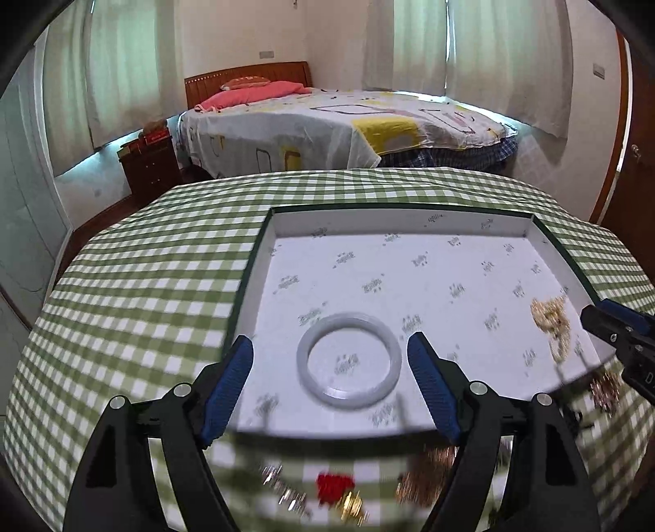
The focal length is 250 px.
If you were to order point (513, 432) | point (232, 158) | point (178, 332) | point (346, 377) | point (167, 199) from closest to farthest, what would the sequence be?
point (513, 432)
point (346, 377)
point (178, 332)
point (167, 199)
point (232, 158)

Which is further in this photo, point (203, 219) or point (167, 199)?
point (167, 199)

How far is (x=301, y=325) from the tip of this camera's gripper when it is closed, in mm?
59

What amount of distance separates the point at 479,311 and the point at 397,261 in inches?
3.56

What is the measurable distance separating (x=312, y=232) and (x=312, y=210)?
1.00 inches

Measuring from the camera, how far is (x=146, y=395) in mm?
137

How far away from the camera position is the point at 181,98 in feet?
4.78

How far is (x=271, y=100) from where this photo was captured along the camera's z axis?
144.1cm

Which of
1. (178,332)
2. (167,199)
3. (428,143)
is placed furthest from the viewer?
(428,143)

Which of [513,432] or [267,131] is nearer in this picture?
[513,432]

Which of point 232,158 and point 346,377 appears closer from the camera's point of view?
point 346,377

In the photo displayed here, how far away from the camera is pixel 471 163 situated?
86.8 centimetres

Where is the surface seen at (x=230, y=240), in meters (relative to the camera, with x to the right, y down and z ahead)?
(-0.116, -0.038, 0.272)

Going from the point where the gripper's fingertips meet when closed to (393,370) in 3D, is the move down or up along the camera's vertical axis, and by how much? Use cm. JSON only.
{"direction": "down", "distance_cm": 2.7}

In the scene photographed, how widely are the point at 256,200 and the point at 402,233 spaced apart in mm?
207

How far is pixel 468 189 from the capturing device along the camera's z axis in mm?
405

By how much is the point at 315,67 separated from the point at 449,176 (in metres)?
2.62

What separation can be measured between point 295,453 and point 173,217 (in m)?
0.36

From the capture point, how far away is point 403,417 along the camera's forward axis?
13.2 cm

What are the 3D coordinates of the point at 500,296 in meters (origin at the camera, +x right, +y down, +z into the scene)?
(0.159, 0.021, 0.196)

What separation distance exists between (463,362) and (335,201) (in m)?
0.25

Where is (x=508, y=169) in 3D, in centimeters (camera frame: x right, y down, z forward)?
(121.1, -71.8, 129.6)

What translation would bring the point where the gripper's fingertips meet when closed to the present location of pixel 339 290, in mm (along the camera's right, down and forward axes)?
(7, -21, 80)

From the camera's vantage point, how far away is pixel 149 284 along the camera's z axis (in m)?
0.23

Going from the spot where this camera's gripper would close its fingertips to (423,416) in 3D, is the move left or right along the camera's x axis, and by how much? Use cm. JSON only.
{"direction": "right", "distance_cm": 5.8}

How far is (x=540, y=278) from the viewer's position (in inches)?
8.24

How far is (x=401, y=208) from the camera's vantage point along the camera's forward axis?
0.25 meters
